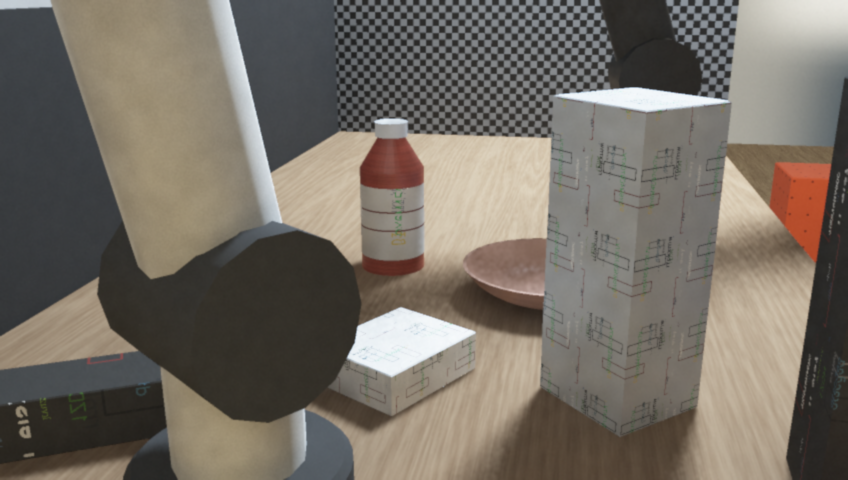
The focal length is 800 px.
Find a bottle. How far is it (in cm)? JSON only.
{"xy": [392, 203], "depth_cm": 72.5}
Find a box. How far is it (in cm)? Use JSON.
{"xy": [404, 360], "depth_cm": 51.4}
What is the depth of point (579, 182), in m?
0.47
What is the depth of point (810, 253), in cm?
275.7
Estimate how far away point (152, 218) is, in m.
0.32
